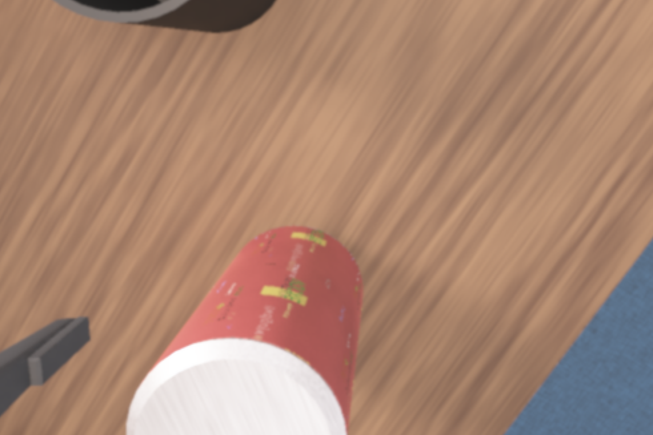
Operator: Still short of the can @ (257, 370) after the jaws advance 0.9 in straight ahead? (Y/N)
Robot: Y
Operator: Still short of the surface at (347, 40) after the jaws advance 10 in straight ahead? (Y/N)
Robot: N
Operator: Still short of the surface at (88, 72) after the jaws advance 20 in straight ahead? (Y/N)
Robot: N
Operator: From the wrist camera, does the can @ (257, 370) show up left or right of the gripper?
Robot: left
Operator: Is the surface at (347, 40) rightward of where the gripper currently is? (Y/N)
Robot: N
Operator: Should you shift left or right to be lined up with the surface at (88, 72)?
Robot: left
